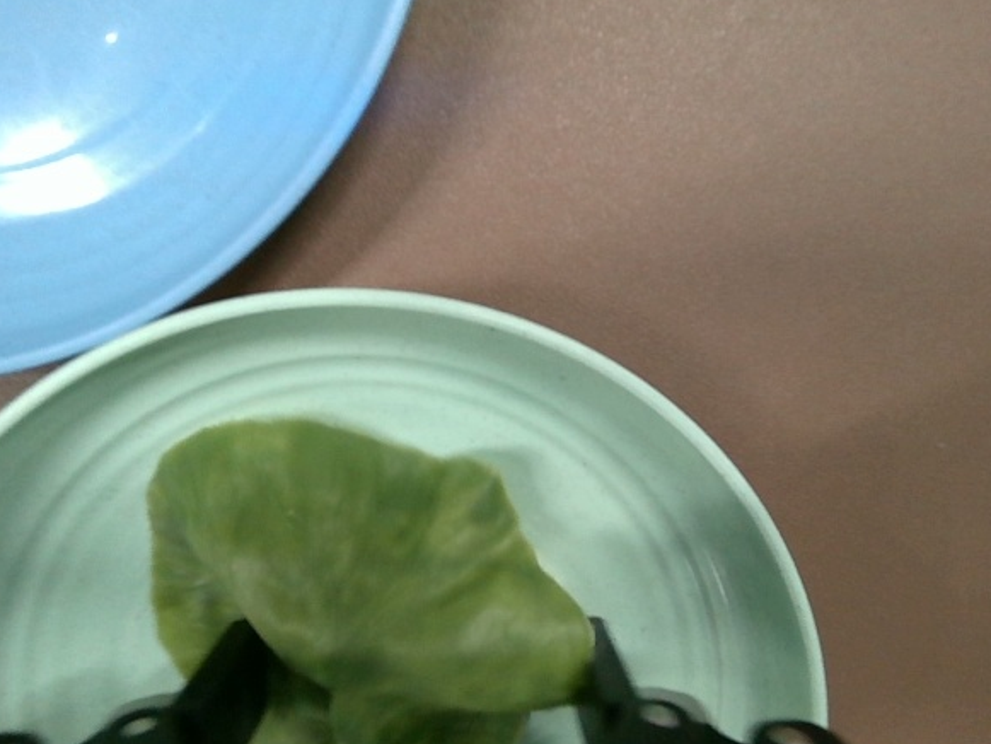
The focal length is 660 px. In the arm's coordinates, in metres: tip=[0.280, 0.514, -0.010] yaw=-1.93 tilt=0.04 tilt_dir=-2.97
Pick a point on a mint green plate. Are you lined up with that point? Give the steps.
Mint green plate: pixel (33, 615)
Where the gripper would land: (419, 637)
Offset right in the image ≈ -0.087 m
Offset up in the image ≈ 0.013 m
Image right, in the arm's axes = (cos(yaw), sin(yaw)) = (cos(-1.93), sin(-1.93)) = (-0.352, -0.936)
Image up, in the arm's axes = (-sin(yaw), cos(yaw)) = (0.936, -0.352)
Move = offset right × image right + offset up × image up = -0.087 × (-0.352, -0.936) + 0.013 × (0.936, -0.352) = (0.043, 0.077) m
Target = tip + move = (0.280, 0.514) + (0.043, 0.077) = (0.323, 0.591) m
Distance to move = √(0.043² + 0.077²) = 0.088 m
Lined up (within 0.02 m)? 0.088 ≥ 0.02, so no
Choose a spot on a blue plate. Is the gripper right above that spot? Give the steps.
Blue plate: pixel (115, 139)
Where the gripper would land: (419, 637)
Offset right in the image ≈ -0.061 m
Offset up in the image ≈ 0.116 m
Image right, in the arm's axes = (cos(yaw), sin(yaw)) = (cos(-1.93), sin(-1.93)) = (-0.352, -0.936)
Image up, in the arm's axes = (-sin(yaw), cos(yaw)) = (0.936, -0.352)
Move = offset right × image right + offset up × image up = -0.061 × (-0.352, -0.936) + 0.116 × (0.936, -0.352) = (0.130, 0.016) m
Target = tip + move = (0.280, 0.514) + (0.130, 0.016) = (0.410, 0.530) m
Distance to move = √(0.130² + 0.016²) = 0.131 m
Lined up (within 0.02 m)? 0.131 ≥ 0.02, so no
